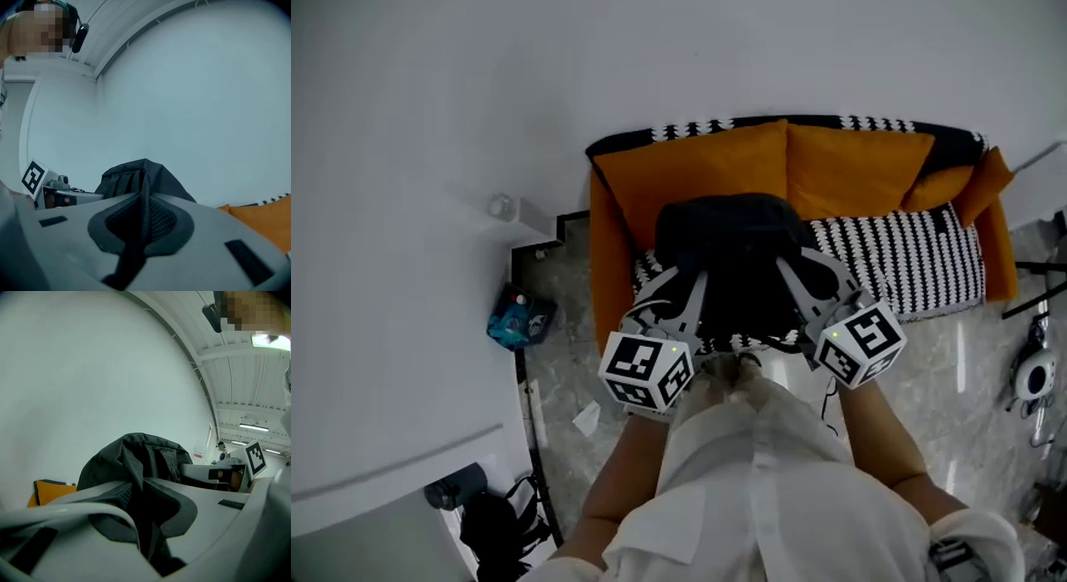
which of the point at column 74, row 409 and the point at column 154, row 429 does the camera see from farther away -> The point at column 154, row 429.
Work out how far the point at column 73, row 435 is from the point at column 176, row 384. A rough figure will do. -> 123 cm.
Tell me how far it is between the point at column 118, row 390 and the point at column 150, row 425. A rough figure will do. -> 42 cm.
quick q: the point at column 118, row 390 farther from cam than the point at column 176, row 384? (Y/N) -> N.
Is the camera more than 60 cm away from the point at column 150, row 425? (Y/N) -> Y.
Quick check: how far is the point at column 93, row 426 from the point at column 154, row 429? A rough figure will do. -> 55 cm.
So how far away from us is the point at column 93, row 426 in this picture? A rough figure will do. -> 48 cm.
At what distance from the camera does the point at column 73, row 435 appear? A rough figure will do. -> 41 cm.
